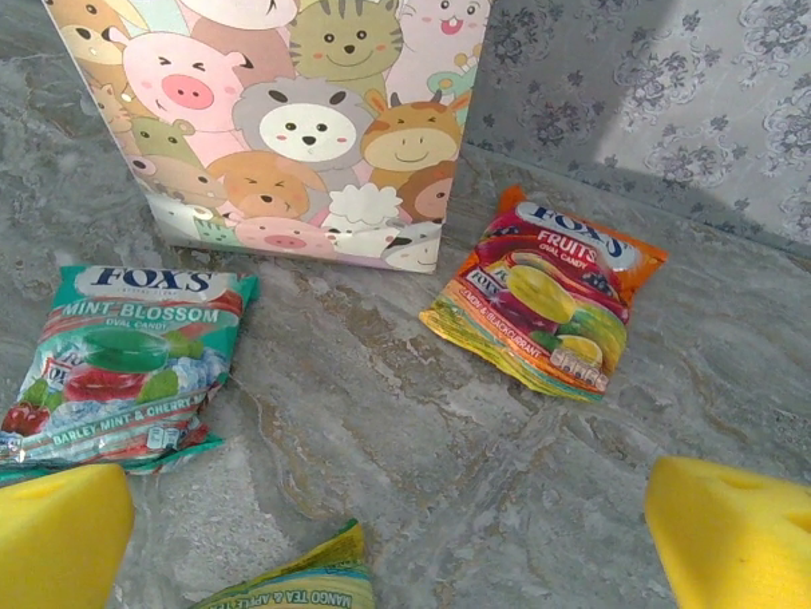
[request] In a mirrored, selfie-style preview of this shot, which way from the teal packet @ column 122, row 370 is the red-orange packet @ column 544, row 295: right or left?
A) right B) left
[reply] B)
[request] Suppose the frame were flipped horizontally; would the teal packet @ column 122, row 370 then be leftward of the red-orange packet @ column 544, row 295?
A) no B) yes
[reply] A)
